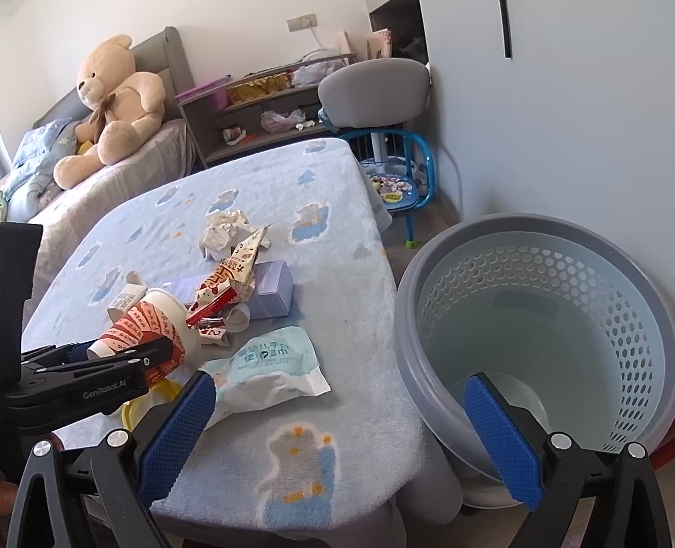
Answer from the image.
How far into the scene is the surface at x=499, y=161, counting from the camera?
58.3 cm
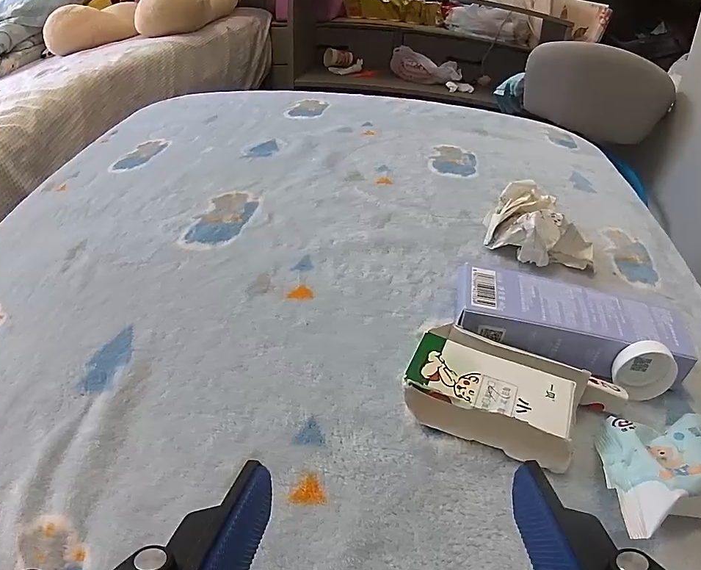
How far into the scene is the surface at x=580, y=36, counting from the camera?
134.8 cm
